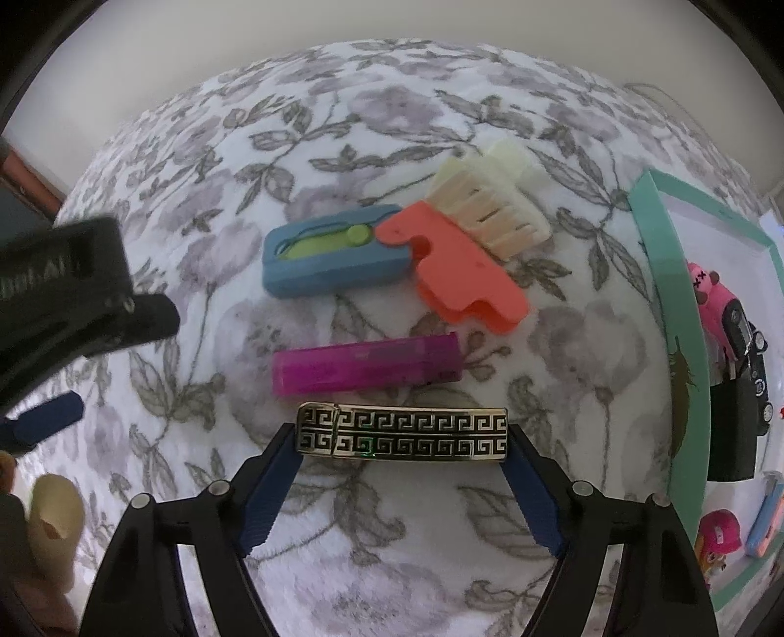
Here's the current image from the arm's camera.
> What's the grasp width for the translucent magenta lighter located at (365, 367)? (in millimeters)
about 20 millimeters
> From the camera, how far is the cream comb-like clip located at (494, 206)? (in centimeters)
about 10.8 centimeters
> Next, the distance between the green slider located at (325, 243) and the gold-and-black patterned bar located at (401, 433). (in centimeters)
about 8.7 centimeters
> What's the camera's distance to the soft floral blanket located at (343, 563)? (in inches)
about 4.3 inches
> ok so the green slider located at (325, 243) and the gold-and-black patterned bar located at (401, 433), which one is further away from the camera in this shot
the green slider
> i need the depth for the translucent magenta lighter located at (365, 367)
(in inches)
about 4.7 inches
